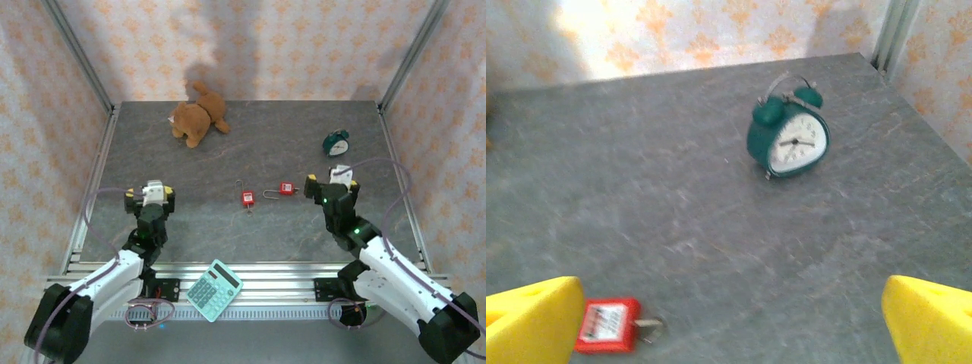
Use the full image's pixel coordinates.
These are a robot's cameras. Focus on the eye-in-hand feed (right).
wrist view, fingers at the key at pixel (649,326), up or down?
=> In the picture, down.
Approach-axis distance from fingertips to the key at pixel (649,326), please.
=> That'd be 4.2 inches.
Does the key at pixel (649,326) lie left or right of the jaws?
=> Left, I think.
